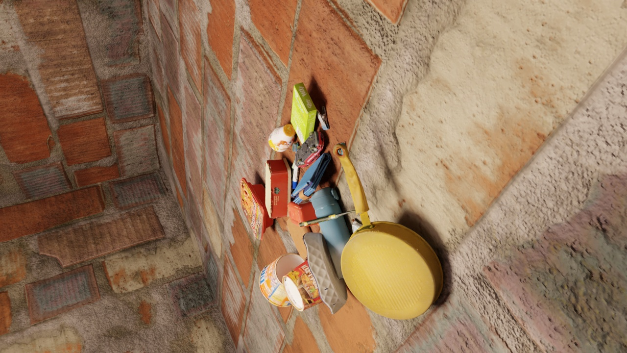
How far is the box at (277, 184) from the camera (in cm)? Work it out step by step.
Edge pixels: (277, 159), (277, 217)
Physical size across the view ≈ 17.2 cm
Size in pixels = 217 − 159 = 58 px
Focal length ≈ 450 px
Distance from the camera = focal length × physical size / size in pixels = 450 × 17.2 / 58 = 133.4 cm
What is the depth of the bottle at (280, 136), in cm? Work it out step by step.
Edge pixels: (282, 126), (282, 152)
Physical size across the view ≈ 7.1 cm
Size in pixels = 152 − 126 = 26 px
Distance from the camera = focal length × physical size / size in pixels = 450 × 7.1 / 26 = 122.9 cm
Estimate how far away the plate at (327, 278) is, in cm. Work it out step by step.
Edge pixels: (310, 232), (339, 310)
Physical size across the view ≈ 20.5 cm
Size in pixels = √((339 − 310)² + (310 − 232)²) = 83 px
Distance from the camera = focal length × physical size / size in pixels = 450 × 20.5 / 83 = 111.1 cm
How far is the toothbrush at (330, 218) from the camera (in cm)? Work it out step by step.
Edge pixels: (299, 225), (354, 211)
Physical size across the view ≈ 13.4 cm
Size in pixels = √((354 − 299)² + (225 − 211)²) = 57 px
Distance from the camera = focal length × physical size / size in pixels = 450 × 13.4 / 57 = 105.8 cm
